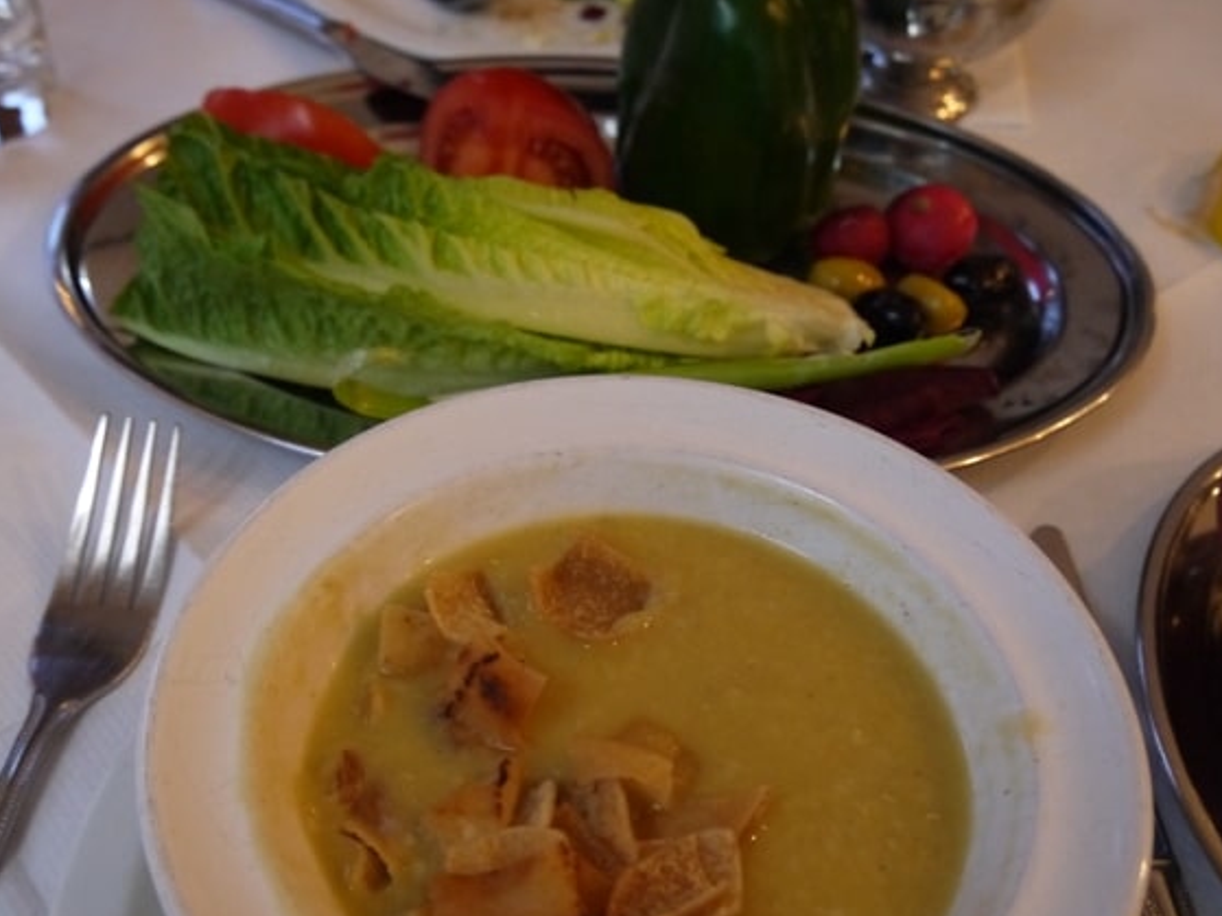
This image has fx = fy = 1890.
Given point x=562, y=672 and the tomato slice at pixel x=514, y=132, the farther one from the lens is the tomato slice at pixel x=514, y=132.
The green vegetable garnish at pixel x=455, y=285 is farther from the camera than point x=219, y=903 by 18.0 centimeters.
Looking through the camera, point x=549, y=519 is about 44.7 centimeters away.
Looking through the camera, point x=1199, y=884 is about 42.4 centimeters away.
The estimated distance from point x=562, y=672 to the green vegetable garnish at pixel x=455, y=285 is 15.9 centimeters.
Point x=219, y=903 lies at a distance from the tomato slice at pixel x=514, y=132 of about 30.7 centimeters.
